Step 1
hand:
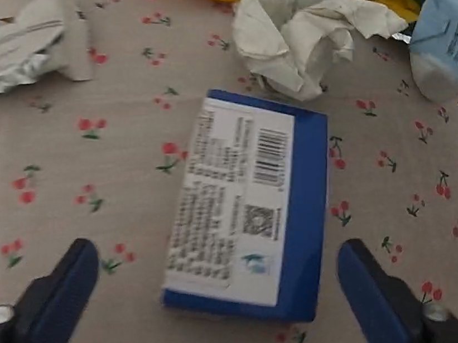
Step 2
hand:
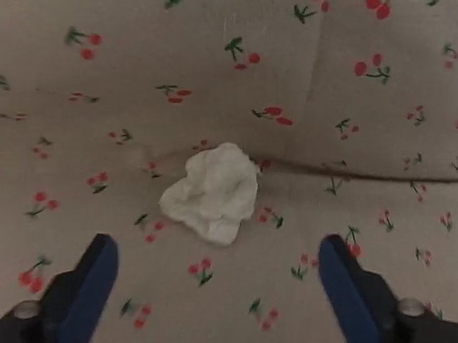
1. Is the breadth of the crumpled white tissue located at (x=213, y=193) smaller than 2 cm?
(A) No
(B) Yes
(A)
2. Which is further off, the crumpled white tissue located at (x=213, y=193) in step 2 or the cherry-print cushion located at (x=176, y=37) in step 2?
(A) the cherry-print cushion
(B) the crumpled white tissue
(B)
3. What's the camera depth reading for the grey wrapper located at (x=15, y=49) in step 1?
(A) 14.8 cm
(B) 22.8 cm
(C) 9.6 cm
(A)
